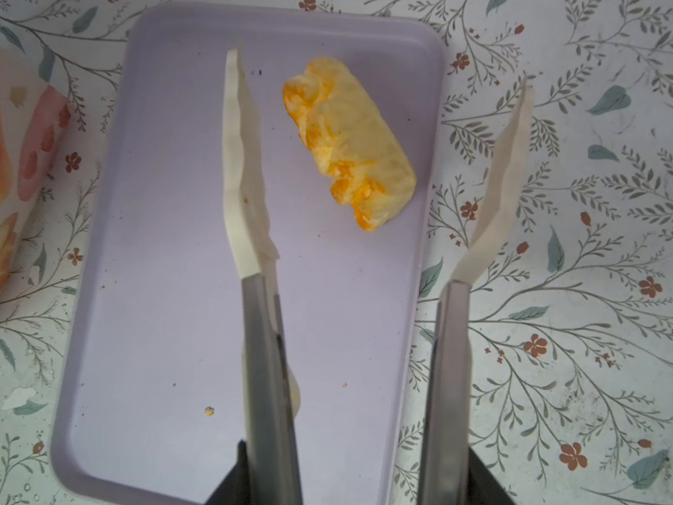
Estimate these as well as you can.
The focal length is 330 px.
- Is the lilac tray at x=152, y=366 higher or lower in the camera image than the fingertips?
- Higher.
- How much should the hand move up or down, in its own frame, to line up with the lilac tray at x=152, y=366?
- Down: 9.1 centimeters.
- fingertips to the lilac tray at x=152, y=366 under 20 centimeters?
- No.
